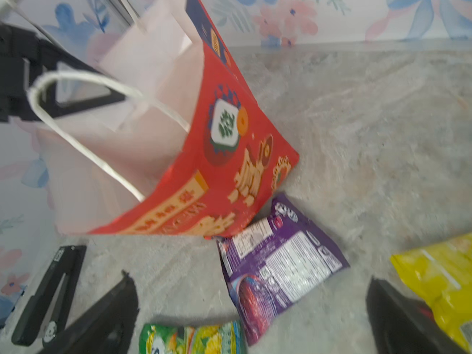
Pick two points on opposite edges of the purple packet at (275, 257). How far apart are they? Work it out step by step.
Real size: about 14.8 cm
Edge pixels: (229, 297), (316, 224)
Size in pixels = sqrt((316 - 229)^2 + (297 - 224)^2) = 114 px
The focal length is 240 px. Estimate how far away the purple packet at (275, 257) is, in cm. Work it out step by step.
Distance = focal length * real size / size in pixels = 240 * 14.8 / 114 = 31.2 cm
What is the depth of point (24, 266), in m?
0.557
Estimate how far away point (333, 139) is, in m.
0.409
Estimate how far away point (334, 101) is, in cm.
43.9
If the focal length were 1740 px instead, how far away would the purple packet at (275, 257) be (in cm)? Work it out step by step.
Distance = focal length * real size / size in pixels = 1740 * 14.8 / 114 = 225.9 cm
